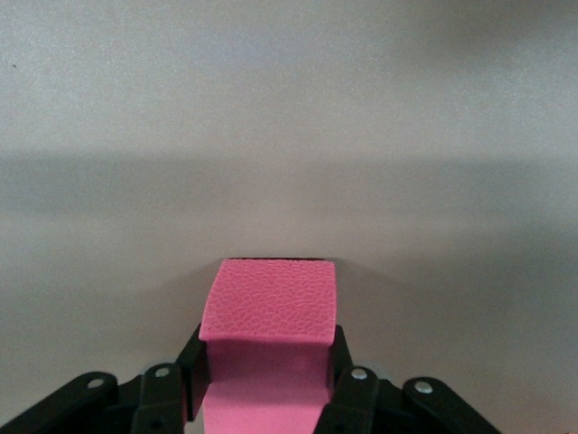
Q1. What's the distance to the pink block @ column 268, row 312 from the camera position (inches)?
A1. Maybe 5.9 in.

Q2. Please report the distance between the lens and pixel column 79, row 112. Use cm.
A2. Looks like 16.6 cm.

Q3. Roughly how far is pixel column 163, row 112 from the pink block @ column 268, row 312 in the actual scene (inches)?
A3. About 4.2 in.

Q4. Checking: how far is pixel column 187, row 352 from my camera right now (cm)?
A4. It's 13.1 cm away.

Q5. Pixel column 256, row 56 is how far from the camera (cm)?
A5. 16.3 cm.

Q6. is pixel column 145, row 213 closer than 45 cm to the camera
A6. yes

